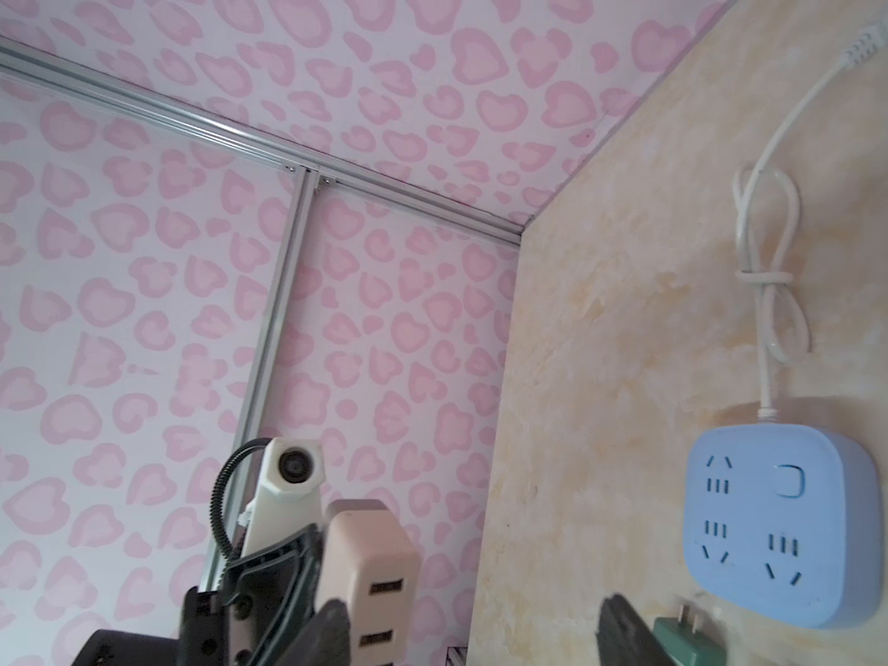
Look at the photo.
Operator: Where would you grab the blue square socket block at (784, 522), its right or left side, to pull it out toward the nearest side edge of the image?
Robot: right
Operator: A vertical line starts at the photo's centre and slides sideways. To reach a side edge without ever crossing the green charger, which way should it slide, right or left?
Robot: left
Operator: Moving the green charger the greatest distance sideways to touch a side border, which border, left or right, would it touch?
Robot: left
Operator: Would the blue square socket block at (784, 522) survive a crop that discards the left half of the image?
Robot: yes
